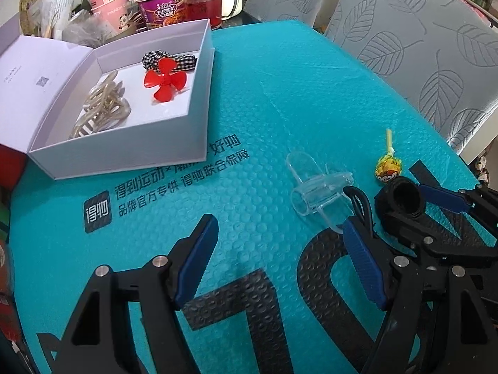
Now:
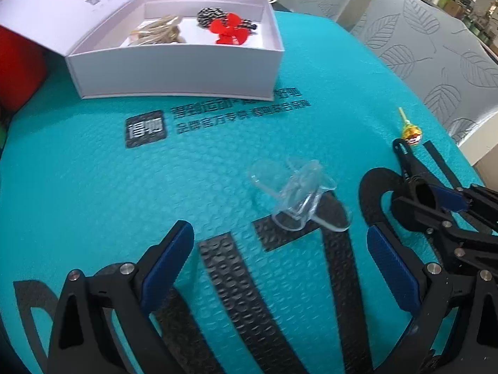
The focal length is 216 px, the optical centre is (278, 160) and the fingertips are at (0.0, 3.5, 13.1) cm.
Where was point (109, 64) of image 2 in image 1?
[61, 155]
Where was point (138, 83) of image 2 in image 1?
[86, 166]
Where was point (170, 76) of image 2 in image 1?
[105, 159]
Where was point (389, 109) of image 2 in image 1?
[363, 130]
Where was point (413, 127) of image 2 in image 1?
[389, 161]
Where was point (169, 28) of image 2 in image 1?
[103, 98]
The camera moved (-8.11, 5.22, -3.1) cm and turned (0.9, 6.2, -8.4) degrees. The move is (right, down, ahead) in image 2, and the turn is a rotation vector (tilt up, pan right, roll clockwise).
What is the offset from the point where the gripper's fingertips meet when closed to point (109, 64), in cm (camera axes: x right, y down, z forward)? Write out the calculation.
In image 1: (61, 155)
Lens distortion: too large to triangulate
Depth ~ 14.0 cm
Right of the camera ~ -15.7 cm
Down from the camera ~ -8.8 cm
Offset = (right, down, depth) - fingertips = (-15.7, -8.8, 14.0) - (0.0, 3.5, 13.1) = (-15.7, -12.3, 0.9) cm
Between the fingers? no
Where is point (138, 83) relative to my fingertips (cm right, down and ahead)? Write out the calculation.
In image 1: (86, 166)
Lens distortion: too large to triangulate
Depth ~ 16.6 cm
Right of the camera ~ -13.4 cm
Down from the camera ~ -7.3 cm
Offset = (right, down, depth) - fingertips = (-13.4, -7.3, 16.6) - (0.0, 3.5, 13.1) = (-13.4, -10.8, 3.5) cm
Between the fingers? no
